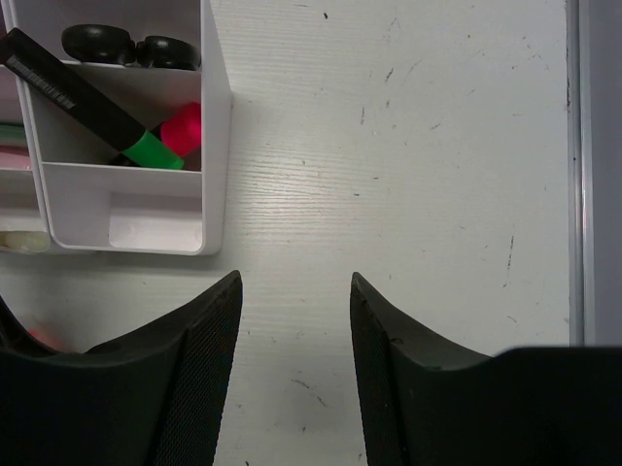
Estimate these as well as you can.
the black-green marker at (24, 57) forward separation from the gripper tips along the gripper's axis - 0.102 meters
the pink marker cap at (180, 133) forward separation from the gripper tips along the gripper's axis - 0.125 meters
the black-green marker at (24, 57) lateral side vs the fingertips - Left
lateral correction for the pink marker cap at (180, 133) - Left
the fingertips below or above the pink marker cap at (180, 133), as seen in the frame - Below
